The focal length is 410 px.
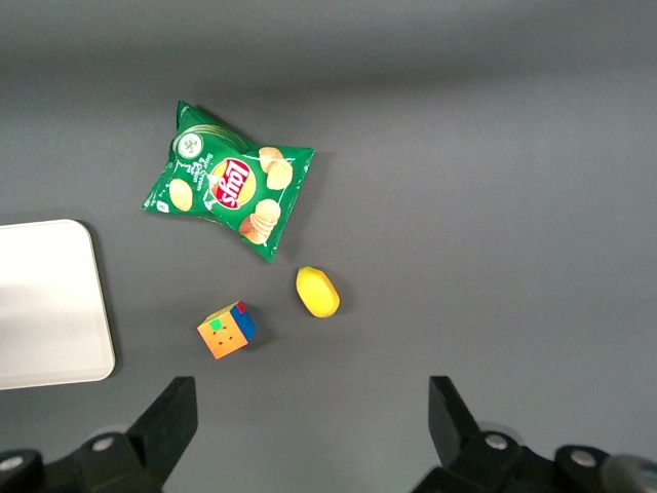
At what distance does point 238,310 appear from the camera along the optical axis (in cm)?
56.8

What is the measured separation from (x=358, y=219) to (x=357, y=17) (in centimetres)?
26.3

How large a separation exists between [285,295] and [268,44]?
34.4cm

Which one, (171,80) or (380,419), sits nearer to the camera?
(171,80)

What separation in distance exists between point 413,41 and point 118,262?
51.1 cm

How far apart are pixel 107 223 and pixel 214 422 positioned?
34.2 centimetres

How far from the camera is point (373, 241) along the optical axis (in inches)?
23.05

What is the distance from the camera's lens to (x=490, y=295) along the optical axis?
0.60 meters

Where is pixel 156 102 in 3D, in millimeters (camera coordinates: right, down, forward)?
(-242, -192, 555)

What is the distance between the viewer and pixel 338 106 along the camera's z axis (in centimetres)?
55.4

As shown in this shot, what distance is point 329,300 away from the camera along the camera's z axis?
1.825 ft

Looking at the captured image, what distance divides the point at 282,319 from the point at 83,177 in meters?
0.34

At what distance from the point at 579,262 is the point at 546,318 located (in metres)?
0.09

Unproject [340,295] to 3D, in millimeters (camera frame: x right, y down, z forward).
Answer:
(8, 76, 599)

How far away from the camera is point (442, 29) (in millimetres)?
533

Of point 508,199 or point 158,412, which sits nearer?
point 158,412

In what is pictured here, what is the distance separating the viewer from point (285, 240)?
58.7 cm

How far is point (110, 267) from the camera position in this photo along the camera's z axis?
0.59m

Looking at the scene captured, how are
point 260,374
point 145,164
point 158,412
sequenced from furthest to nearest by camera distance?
point 260,374 → point 145,164 → point 158,412

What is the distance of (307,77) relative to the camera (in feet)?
1.79

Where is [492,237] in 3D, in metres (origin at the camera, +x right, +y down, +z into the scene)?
(0.225, -0.008, 0.584)

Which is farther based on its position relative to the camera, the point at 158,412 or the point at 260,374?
the point at 260,374

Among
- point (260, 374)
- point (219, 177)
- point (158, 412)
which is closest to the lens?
point (158, 412)
